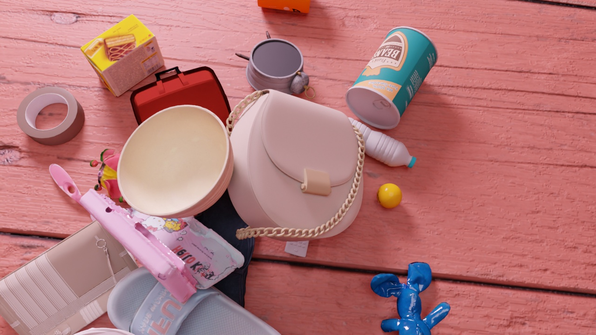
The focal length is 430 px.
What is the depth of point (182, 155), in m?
0.517
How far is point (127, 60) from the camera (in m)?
0.686
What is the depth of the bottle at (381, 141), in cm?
71.3
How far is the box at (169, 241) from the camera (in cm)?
55.3
